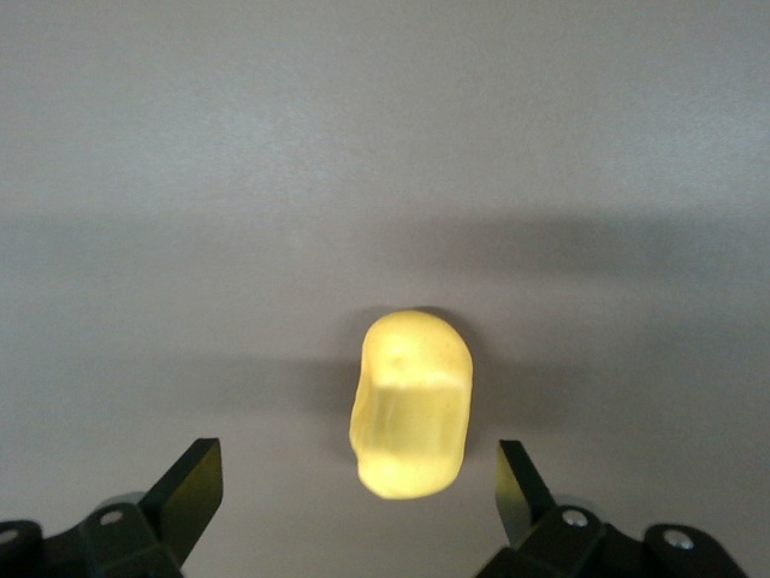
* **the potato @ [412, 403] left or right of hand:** Right.
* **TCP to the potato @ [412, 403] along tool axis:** 53 millimeters.
